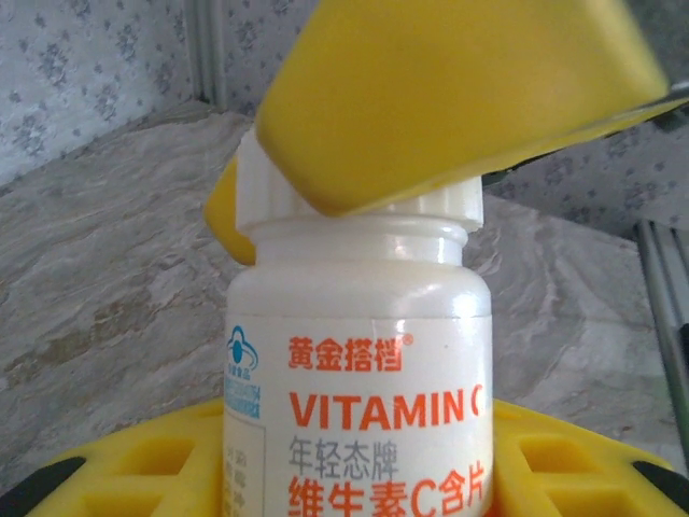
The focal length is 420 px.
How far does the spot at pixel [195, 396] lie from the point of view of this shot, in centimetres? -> about 32.3cm
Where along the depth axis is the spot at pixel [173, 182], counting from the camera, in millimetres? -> about 518mm
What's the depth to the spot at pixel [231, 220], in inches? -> about 3.2in
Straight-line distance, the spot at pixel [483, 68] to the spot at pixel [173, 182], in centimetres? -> about 53.5cm
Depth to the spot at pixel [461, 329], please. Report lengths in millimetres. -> about 60mm
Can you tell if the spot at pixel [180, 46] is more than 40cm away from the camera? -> yes
